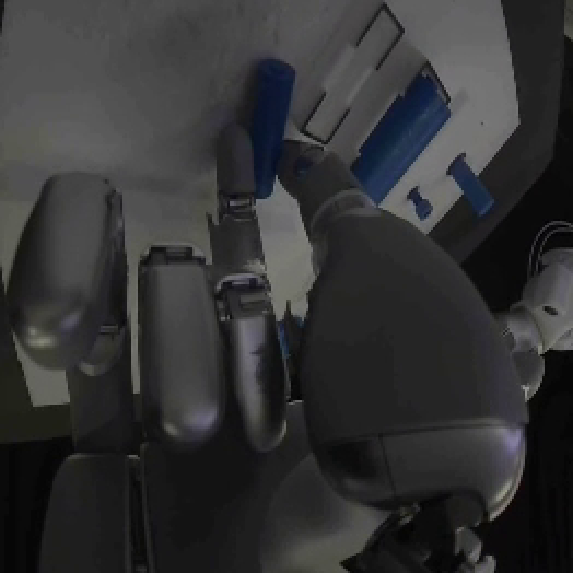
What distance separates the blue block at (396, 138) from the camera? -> Estimated at 5.0 inches.
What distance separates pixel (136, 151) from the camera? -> Estimated at 4.1 inches.
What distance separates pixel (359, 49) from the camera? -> Estimated at 4.0 inches.
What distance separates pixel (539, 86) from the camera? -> Estimated at 8.5 inches.
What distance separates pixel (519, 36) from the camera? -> Estimated at 5.8 inches.
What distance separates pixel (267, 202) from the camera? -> Estimated at 6.4 inches.
